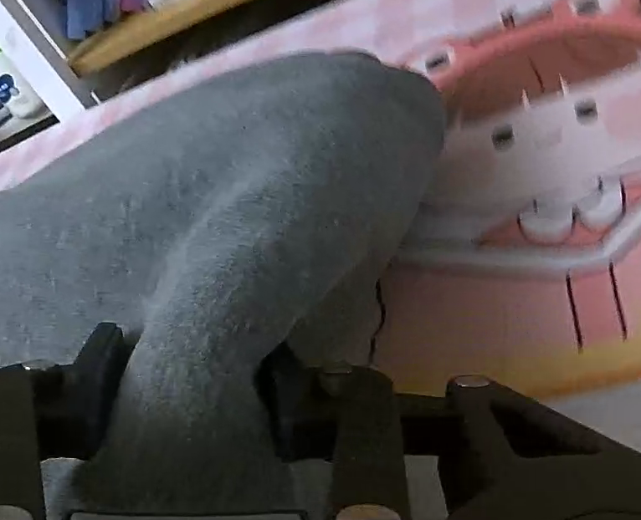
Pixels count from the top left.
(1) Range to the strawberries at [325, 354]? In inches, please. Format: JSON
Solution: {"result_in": null}
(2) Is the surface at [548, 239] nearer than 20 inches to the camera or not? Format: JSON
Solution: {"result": true}
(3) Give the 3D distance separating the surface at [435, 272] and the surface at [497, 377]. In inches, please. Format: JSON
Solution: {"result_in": 2.0}
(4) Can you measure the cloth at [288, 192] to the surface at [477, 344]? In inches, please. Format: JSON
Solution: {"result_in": 3.4}
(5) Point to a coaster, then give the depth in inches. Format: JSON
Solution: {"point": null, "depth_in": null}
